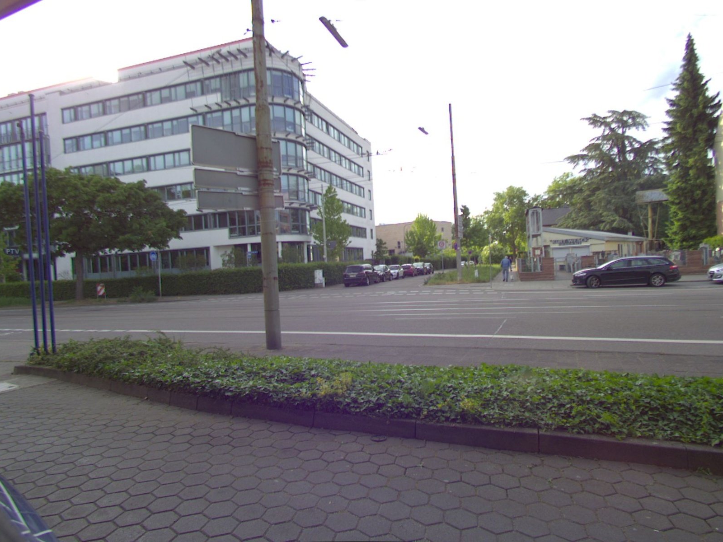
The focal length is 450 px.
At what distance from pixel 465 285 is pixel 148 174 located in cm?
3348

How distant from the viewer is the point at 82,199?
29564 millimetres

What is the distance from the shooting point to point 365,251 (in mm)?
69698

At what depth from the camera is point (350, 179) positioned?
64.7 meters

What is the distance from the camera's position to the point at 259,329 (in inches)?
531

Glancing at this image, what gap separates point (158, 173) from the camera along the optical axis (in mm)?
44346

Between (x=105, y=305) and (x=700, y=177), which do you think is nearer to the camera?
(x=105, y=305)

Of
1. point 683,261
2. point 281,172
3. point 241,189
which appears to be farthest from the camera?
point 683,261

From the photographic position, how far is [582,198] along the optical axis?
72346 millimetres

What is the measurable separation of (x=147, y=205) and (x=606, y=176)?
67.5m

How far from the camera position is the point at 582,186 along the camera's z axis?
243ft

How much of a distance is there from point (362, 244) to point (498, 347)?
59.7 m

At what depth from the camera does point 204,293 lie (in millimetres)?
33387

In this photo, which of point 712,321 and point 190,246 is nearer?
point 712,321

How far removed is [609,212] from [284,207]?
68.3 m

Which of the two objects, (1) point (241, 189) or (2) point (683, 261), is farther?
(2) point (683, 261)

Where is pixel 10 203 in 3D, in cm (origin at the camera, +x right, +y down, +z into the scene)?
(-2250, -422, 2899)

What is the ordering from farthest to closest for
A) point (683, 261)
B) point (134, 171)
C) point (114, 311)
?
point (134, 171)
point (683, 261)
point (114, 311)

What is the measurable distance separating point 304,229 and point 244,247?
581 centimetres

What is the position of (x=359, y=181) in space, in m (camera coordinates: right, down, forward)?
(-0.37, -13.24, 68.56)

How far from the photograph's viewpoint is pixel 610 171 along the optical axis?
76.0 meters

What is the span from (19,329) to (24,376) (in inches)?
515

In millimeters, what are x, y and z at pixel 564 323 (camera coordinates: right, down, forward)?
(5114, 1272, 11327)
